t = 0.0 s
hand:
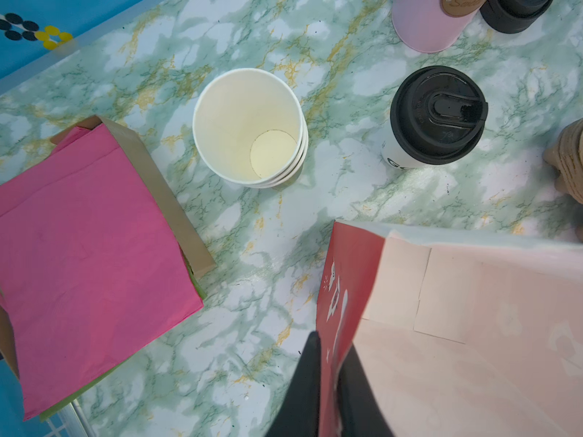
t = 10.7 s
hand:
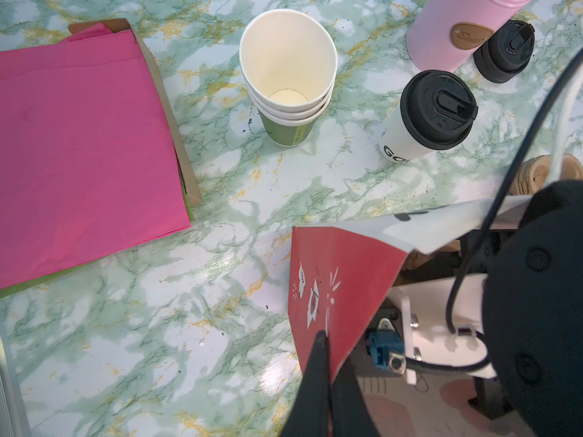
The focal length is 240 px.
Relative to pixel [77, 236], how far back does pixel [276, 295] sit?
about 7 cm
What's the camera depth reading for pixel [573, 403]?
about 5 cm
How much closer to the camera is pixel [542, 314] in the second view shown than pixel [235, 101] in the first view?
16 cm
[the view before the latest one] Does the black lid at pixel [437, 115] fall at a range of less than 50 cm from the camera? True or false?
true
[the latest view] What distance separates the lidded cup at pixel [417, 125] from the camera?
about 25 cm
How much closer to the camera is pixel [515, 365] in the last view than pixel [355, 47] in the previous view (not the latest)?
26 cm
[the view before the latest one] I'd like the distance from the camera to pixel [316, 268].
about 33 cm
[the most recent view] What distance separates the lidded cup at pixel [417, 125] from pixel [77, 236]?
about 37 cm
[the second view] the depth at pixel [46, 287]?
about 33 cm
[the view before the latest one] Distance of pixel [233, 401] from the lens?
about 35 cm
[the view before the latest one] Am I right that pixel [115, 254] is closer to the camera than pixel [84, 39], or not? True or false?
true
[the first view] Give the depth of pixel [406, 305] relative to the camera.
about 30 cm
